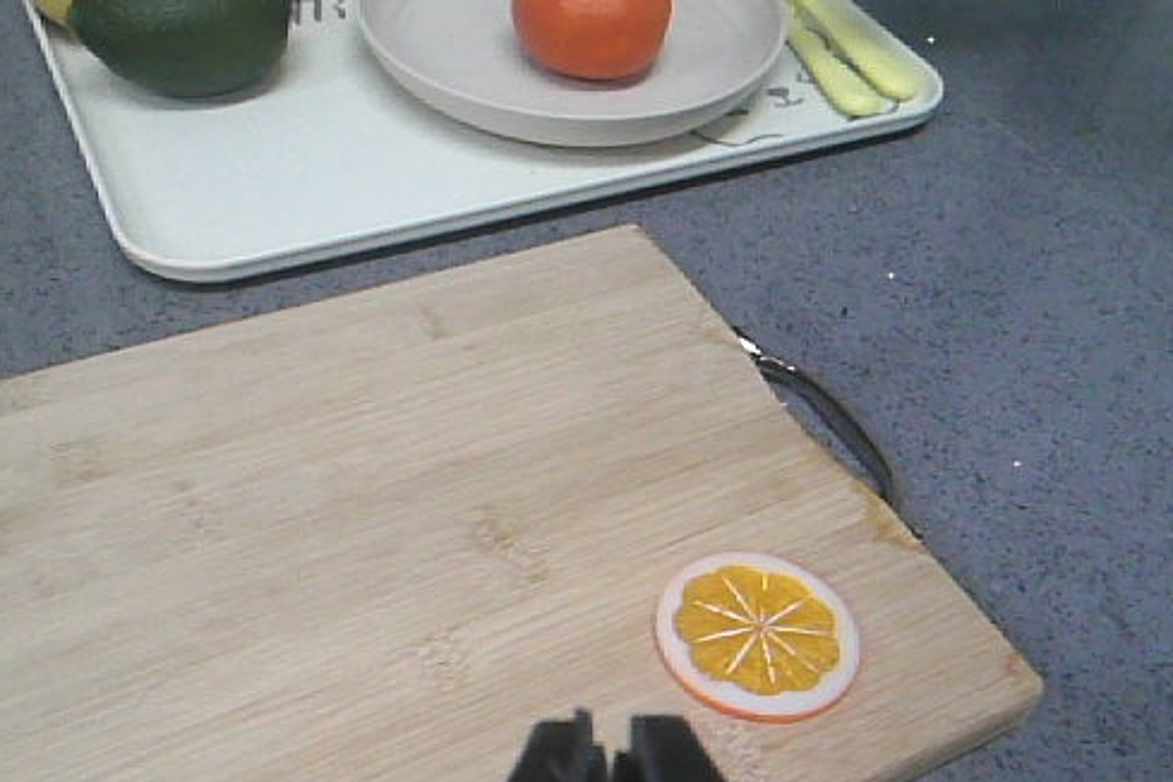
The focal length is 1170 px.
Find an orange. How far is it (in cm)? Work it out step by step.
Location: (567, 49)
Edges: (521, 39), (663, 39)
Size in pixels = 663 − 521 = 142 px
Actual size ≈ 6.3 cm
Depth = focal length × actual size ÷ size in pixels = 1170 × 6.3 ÷ 142 = 51.9 cm
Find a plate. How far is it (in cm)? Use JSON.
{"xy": [449, 49], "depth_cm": 55.7}
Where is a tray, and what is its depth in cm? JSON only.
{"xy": [327, 166], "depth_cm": 48.7}
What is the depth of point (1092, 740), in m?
0.339
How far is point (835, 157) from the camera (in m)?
0.529
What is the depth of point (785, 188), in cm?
51.1
